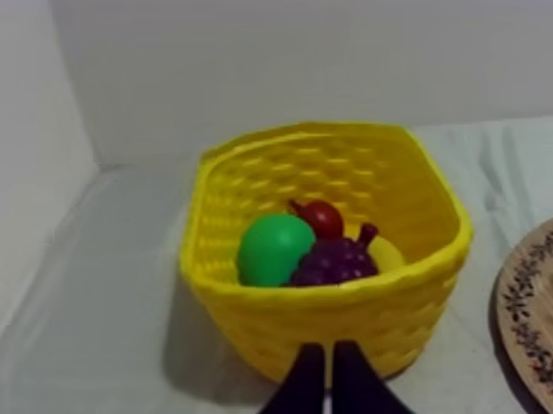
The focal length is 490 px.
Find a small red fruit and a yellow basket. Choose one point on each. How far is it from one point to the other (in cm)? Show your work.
Small red fruit: pixel (318, 212), depth ≈ 45.1 cm
Yellow basket: pixel (359, 166), depth ≈ 46.9 cm
Gap across the image ≈ 6.0 cm
Depth gap = 46.9 - 45.1 = 1.8 cm
Total distance = √(gap across the image² + depth gap²) = √(6.0² + 1.8²) = 6.3 cm
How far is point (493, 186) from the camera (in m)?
0.53
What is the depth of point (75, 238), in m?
0.56
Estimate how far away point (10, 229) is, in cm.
47.1
